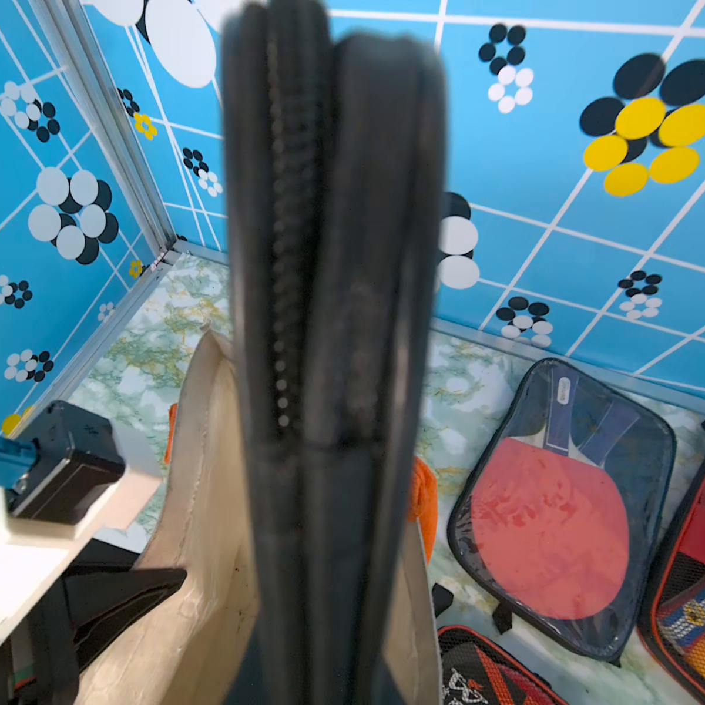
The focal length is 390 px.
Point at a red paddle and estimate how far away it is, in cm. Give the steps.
Location: (548, 505)
Edge pixels: (544, 615), (560, 367)
Apparent size = √((560 - 544)² + (615 - 367)²) = 249 px
Real size ≈ 26.3 cm
Depth = focal length × real size / apparent size = 390 × 26.3 / 249 = 41.2 cm
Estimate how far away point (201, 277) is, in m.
0.66
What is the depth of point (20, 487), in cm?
13.8
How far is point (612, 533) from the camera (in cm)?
40.9
